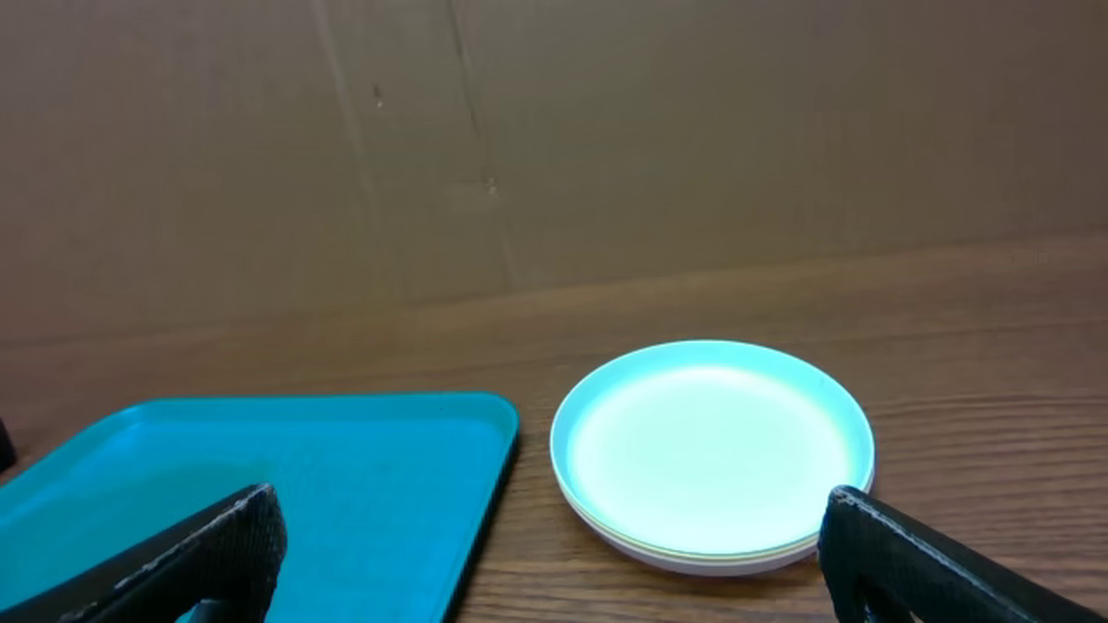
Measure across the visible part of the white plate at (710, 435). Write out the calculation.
Real size ~ 17.9 cm
Edge pixels: (550, 439), (872, 471)
Size in the image = sqrt((872 - 550)**2 + (471 - 439)**2) = 324 px
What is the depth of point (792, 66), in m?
0.517
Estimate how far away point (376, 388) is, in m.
0.508
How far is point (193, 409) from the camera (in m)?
0.508
